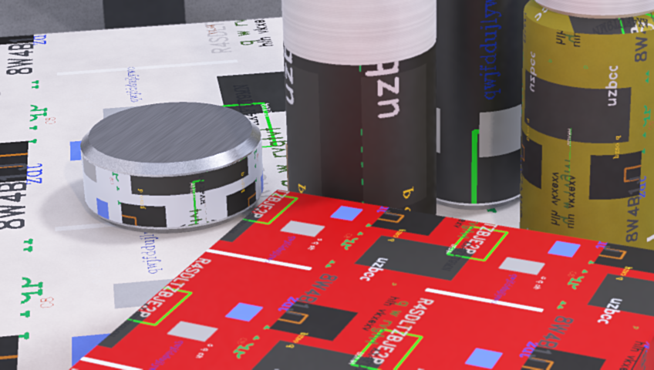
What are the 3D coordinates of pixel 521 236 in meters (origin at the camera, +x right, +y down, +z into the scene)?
(0.071, 0.019, 0.625)

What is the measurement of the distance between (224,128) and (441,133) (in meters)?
0.103

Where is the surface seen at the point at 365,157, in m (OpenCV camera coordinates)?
(0.015, -0.011, 0.661)

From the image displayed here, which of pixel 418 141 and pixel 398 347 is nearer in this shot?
pixel 398 347

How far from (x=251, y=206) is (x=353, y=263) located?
8.13 inches

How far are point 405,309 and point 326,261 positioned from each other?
1.81 inches

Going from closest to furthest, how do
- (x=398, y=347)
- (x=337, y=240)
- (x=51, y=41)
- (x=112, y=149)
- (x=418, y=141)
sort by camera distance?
(x=398, y=347) → (x=337, y=240) → (x=418, y=141) → (x=112, y=149) → (x=51, y=41)

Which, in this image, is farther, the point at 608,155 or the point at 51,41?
the point at 51,41

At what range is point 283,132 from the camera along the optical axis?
2.934ft

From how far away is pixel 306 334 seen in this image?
0.561m

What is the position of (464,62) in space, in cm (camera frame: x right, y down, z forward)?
(6.2, -5.5, 76.6)

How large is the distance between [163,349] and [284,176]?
0.294 meters

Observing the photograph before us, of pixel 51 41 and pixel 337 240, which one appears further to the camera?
pixel 51 41

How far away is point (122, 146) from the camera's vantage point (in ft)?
2.592

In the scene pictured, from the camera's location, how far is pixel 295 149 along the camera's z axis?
676 mm

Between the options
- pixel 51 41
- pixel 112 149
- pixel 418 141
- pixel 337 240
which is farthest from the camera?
pixel 51 41

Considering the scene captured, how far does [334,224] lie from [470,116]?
0.518 ft

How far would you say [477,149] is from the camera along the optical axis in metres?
0.782

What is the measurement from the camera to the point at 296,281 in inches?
23.47

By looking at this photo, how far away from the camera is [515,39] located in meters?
0.767

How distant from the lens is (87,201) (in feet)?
2.632

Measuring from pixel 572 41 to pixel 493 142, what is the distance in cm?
12.6

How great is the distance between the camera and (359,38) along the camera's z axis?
2.105 ft
